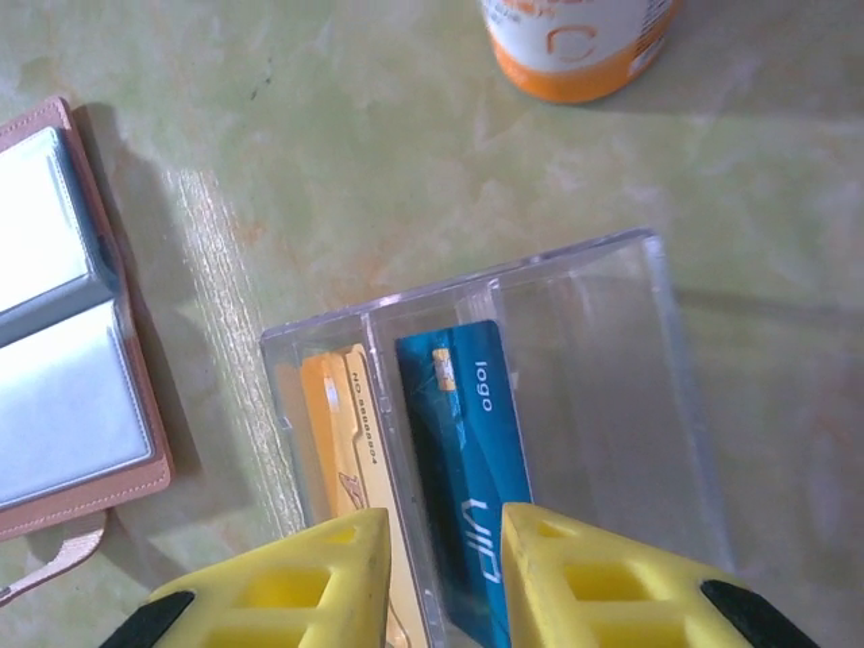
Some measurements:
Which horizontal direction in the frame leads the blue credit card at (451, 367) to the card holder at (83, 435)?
left
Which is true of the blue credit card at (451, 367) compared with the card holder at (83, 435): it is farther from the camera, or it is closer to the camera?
closer
